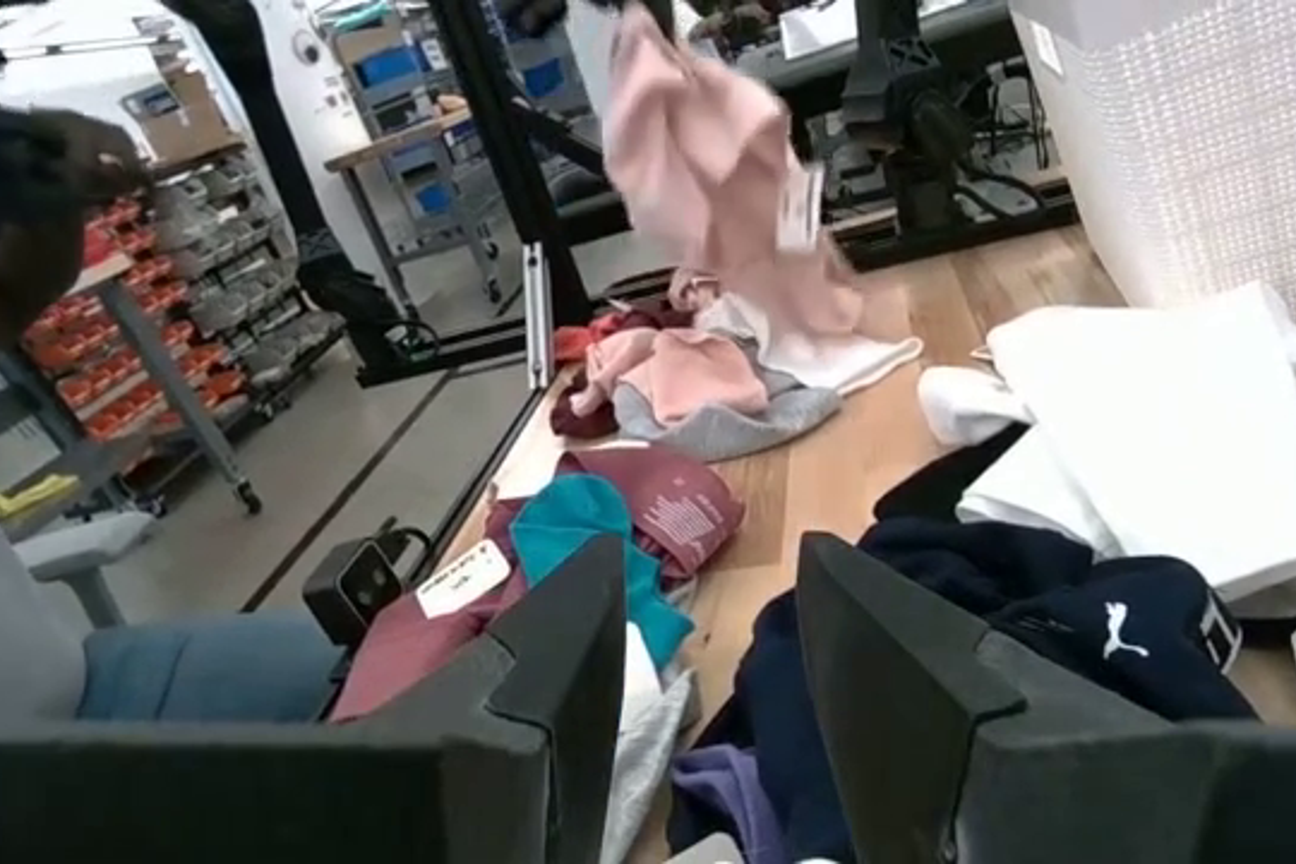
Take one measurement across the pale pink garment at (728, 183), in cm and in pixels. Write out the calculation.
Actual size ≈ 11.4 cm
Endpoints: (682, 255), (781, 105)
Apparent size = √((781 − 682)² + (255 − 105)²) = 180 px
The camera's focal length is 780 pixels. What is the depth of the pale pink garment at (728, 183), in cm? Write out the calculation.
Depth = focal length × actual size ÷ apparent size = 780 × 11.4 ÷ 180 = 49.4 cm
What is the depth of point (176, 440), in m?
3.20
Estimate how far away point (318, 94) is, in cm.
413.4
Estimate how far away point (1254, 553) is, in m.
0.26
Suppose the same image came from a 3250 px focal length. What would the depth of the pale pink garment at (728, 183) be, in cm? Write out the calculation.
Depth = focal length × actual size ÷ apparent size = 3250 × 11.4 ÷ 180 = 205.8 cm
